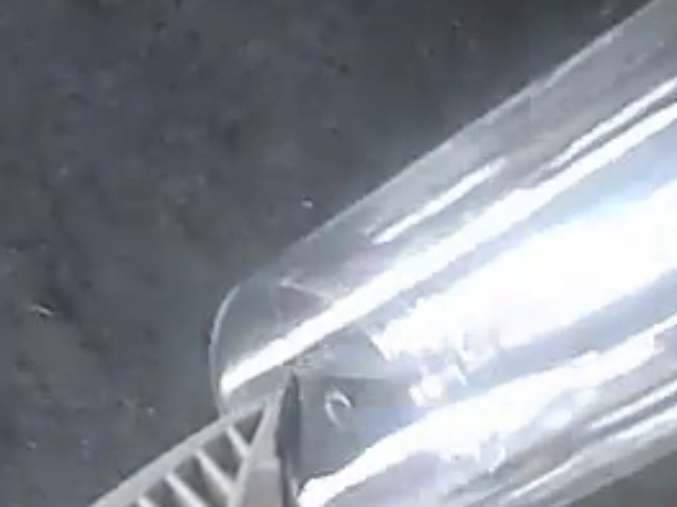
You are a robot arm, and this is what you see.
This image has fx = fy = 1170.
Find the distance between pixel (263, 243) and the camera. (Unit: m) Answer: 0.17 m
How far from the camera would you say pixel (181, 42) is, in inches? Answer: 6 in
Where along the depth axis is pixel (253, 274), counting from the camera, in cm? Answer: 17 cm
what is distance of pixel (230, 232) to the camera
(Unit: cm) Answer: 17 cm
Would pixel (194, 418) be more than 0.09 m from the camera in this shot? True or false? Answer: true
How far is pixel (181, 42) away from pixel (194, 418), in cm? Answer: 6 cm
